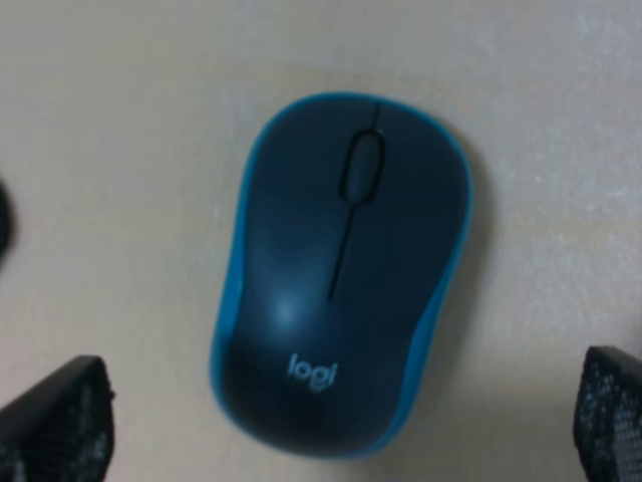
need width of the mouse
a) 22 centimetres
b) 6 centimetres
c) 11 centimetres
Answer: b
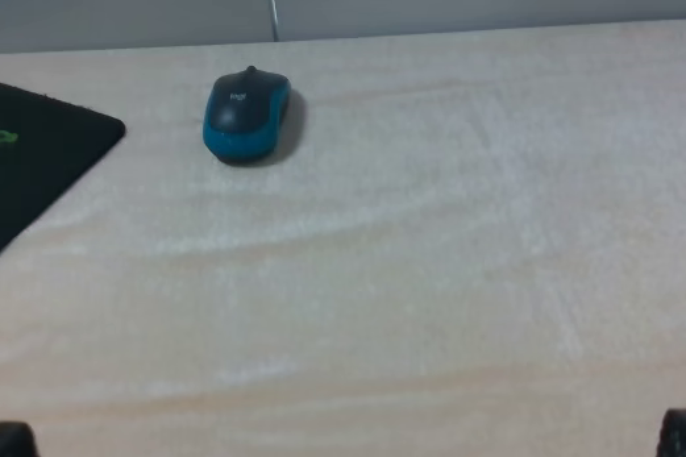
need width of the teal mouse
a) 12 centimetres
b) 3 centimetres
c) 8 centimetres
d) 5 centimetres
Answer: d
